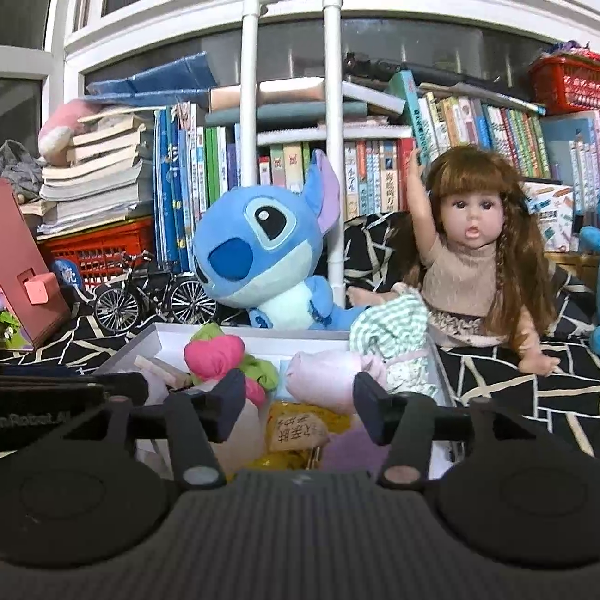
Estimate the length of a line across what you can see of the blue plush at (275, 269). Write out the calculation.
Real size ~ 15.0 cm
Endpoints: (258, 185), (288, 329)
Size in the image = sqrt((288 - 258)**2 + (329 - 185)**2) = 147 px
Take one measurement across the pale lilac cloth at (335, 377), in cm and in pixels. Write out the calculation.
Real size ~ 4.2 cm
Endpoints: (335, 350), (335, 412)
Size in the image = 412 - 350 = 62 px
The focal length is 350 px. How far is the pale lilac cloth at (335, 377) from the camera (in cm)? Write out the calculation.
Depth = focal length * real size / size in the image = 350 * 4.2 / 62 = 23.7 cm
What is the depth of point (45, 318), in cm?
40.0
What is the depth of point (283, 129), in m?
0.423
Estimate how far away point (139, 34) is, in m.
0.524
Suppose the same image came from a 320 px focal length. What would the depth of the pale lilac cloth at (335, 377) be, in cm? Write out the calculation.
Depth = focal length * real size / size in the image = 320 * 4.2 / 62 = 21.7 cm
